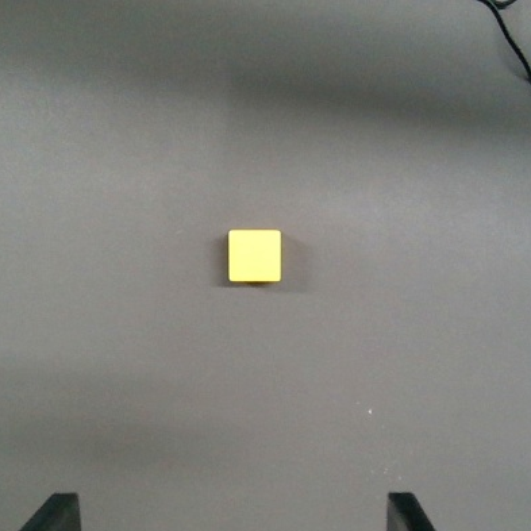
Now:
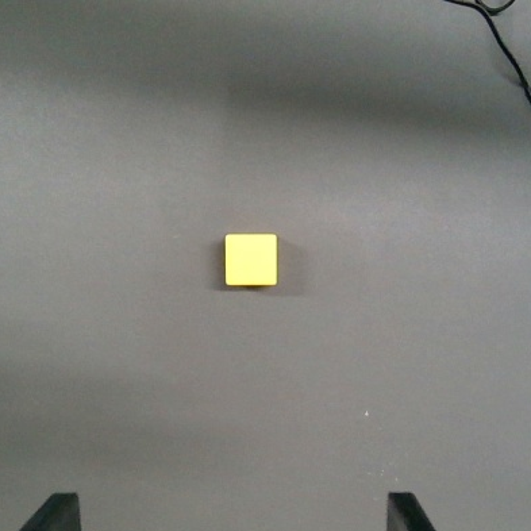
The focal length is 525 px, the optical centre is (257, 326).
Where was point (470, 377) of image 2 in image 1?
[475, 375]
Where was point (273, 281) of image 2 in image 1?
[277, 278]
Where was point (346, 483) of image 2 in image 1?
[349, 481]
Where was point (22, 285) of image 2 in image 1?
[23, 281]
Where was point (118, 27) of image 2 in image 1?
[121, 20]
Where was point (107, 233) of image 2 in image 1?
[109, 228]
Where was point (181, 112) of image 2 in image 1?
[185, 106]
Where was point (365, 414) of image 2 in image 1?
[369, 412]
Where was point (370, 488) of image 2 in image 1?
[373, 487]
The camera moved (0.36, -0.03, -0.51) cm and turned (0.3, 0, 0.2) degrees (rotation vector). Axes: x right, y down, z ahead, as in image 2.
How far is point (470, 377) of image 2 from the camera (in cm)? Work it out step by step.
Same point in image 1: (475, 375)
Lens distortion: small
Without the rotation = (475, 375) rotated by (-0.3, 0, -0.2) degrees = (475, 377)
Disparity in x = 475 - 470 = 5 px, too small to triangulate
Depth ≈ 58.3 cm
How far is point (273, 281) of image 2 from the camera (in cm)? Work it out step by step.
Same point in image 1: (277, 278)
Lens distortion: small
Without the rotation = (277, 278) rotated by (-0.3, 0, -0.2) degrees = (277, 281)
Disparity in x = 277 - 273 = 4 px, too small to triangulate
Depth ≈ 52.3 cm
